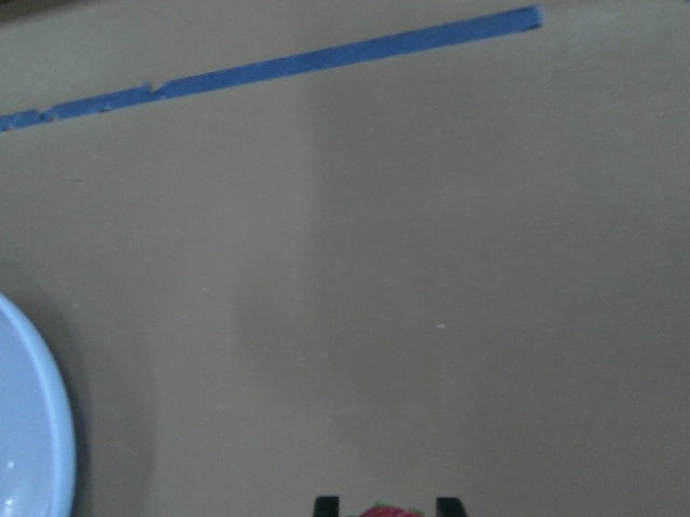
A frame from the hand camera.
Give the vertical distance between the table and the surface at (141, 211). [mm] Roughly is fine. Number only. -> 0
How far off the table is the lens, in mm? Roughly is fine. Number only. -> 208
